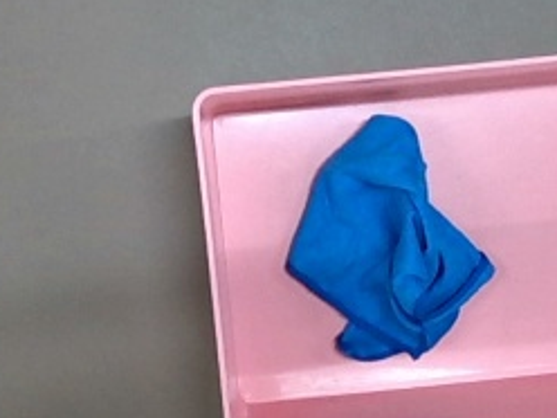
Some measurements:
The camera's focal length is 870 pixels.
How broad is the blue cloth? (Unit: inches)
4.0 inches or so.
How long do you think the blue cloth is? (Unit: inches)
I'd put the blue cloth at 5.8 inches.
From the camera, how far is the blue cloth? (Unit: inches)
Looks like 23.7 inches.
